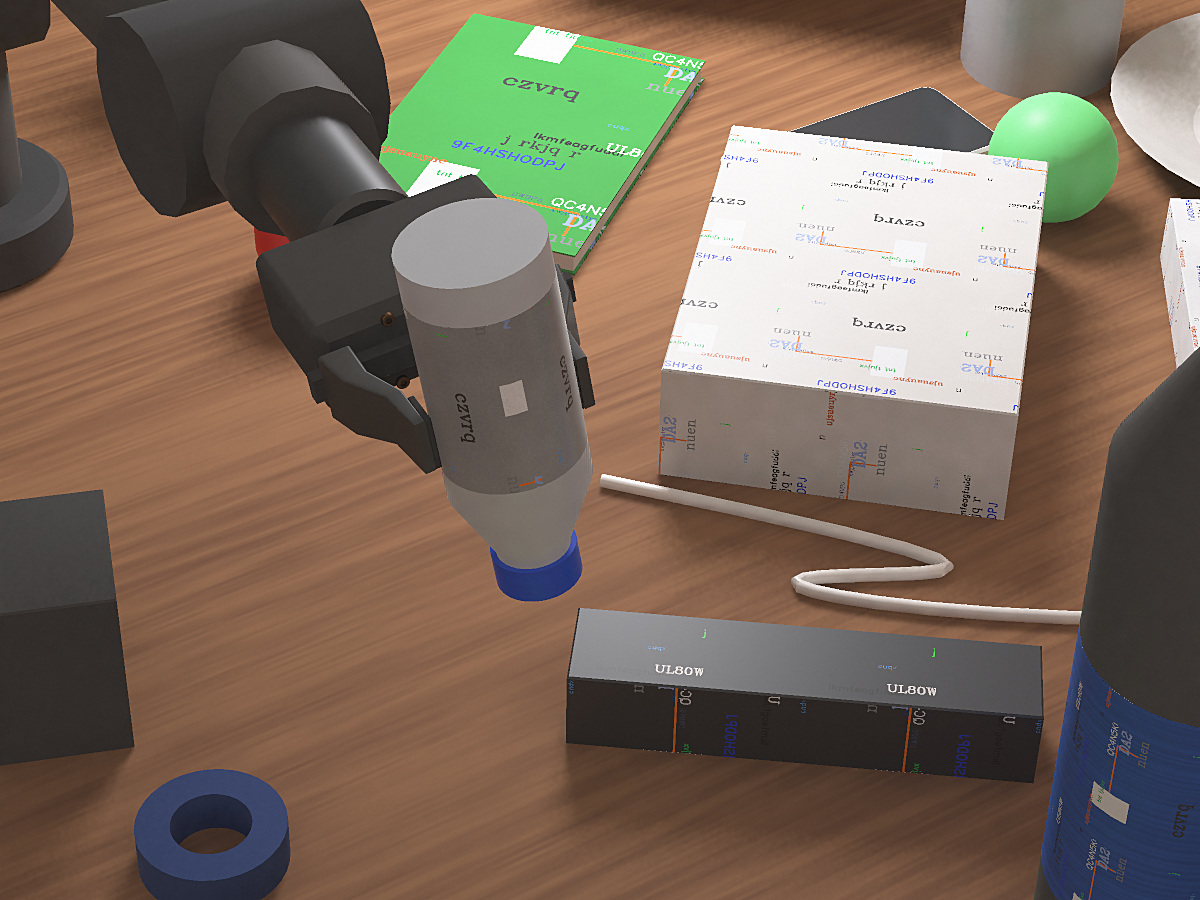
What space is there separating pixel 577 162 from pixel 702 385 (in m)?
0.258

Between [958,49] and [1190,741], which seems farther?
[958,49]

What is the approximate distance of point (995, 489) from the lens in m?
1.255

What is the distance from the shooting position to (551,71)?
1541 mm

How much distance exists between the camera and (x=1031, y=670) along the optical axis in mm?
1134

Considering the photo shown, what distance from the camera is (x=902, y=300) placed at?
50.92 inches

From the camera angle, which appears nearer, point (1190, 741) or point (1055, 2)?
point (1190, 741)

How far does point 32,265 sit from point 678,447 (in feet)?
1.148

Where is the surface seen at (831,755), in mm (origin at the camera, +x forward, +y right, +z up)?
(1138, 94, -124)

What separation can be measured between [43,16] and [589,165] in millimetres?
299

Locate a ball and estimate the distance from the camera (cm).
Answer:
(1065, 149), 140.9 cm

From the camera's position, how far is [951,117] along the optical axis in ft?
4.982

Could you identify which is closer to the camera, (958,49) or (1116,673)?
(1116,673)

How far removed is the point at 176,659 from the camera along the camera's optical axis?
3.891 feet

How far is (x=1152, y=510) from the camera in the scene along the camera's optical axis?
0.906 metres

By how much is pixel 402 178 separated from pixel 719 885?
19.77 inches

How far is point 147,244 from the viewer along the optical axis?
1426mm

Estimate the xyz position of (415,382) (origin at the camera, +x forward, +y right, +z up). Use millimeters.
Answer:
(1339, -88, 32)

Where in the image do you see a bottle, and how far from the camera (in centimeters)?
(499, 384), 87.9 centimeters
